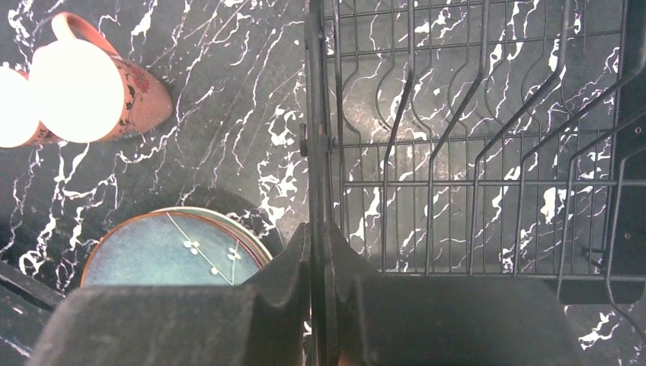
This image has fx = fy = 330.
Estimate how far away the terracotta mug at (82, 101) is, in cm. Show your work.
Physical span ≈ 8.5 cm
Edge pixels: (56, 134), (120, 56)
Span in pixels = √((120 - 56)² + (134 - 56)²) = 101 px
Depth = focal length · physical span / span in pixels = 330 · 8.5 / 101 = 27.8 cm
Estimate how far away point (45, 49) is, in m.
0.263
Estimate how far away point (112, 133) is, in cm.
27.8
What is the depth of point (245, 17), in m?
0.347
